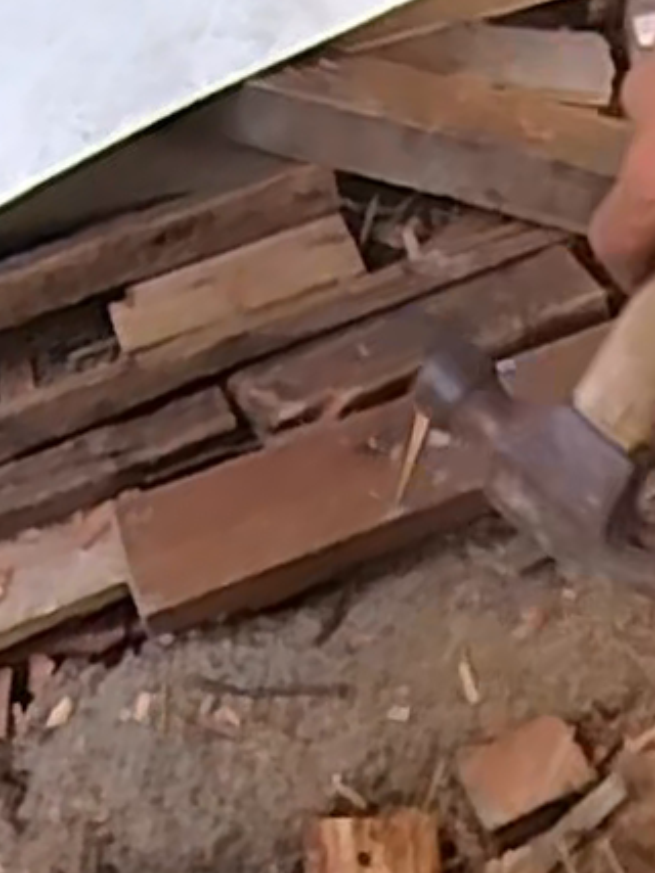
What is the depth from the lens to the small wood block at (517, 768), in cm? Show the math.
Edges: (464, 798), (582, 744)
Real span across the view ≈ 6.0 cm
Span in the image = √((582 - 464)² + (798 - 744)²) = 130 px
Focal length ≈ 1500 px
Distance = focal length × real span / span in the image = 1500 × 6.0 / 130 = 69.2 cm
